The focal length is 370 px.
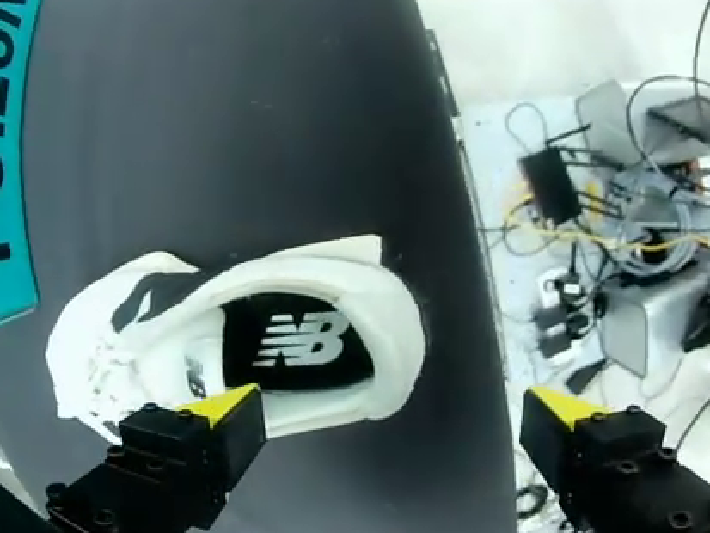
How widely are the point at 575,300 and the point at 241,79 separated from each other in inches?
36.46

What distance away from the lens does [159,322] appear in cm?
15.9

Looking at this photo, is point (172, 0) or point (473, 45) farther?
point (473, 45)

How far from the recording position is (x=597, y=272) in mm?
847

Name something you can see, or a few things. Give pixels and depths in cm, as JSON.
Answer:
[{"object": "insole", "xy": [294, 343], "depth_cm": 20.0}]

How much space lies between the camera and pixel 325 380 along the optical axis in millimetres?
197

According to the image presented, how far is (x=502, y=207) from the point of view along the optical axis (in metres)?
0.858

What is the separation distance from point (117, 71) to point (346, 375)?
297 millimetres

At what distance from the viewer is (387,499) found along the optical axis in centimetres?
26.1

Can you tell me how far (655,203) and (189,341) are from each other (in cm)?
103.5

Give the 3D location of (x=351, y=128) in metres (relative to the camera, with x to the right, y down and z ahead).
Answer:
(-0.004, -0.090, 0.224)

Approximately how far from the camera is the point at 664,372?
3.264ft

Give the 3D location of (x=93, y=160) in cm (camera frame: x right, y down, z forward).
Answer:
(-21.9, -8.4, 23.4)

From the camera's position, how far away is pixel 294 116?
0.736 feet

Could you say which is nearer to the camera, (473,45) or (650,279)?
(650,279)

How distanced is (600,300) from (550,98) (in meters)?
0.582

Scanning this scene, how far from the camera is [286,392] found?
0.629ft
